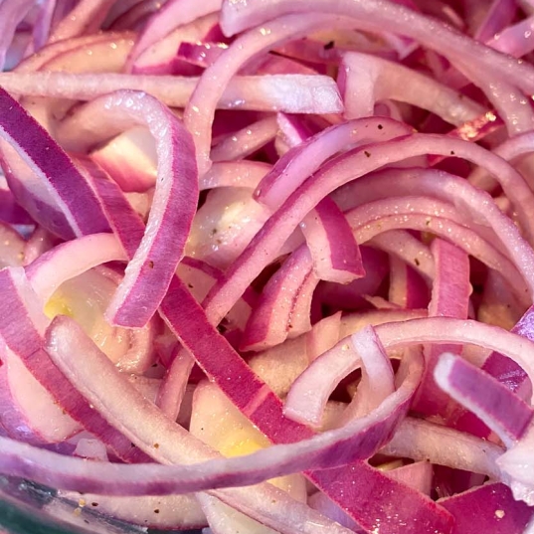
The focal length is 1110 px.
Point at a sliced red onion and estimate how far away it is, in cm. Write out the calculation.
Pixel: (181, 441)
Opposite edges: (0, 441), (378, 446)
Size in the image = √((378 - 0)² + (446 - 441)²) = 378 px
Actual size ≈ 5.8 cm
Depth = focal length × actual size / size in the image = 1110 × 5.8 / 378 = 17.0 cm
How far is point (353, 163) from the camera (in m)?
0.197
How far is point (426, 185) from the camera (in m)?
0.207
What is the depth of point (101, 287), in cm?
19.2
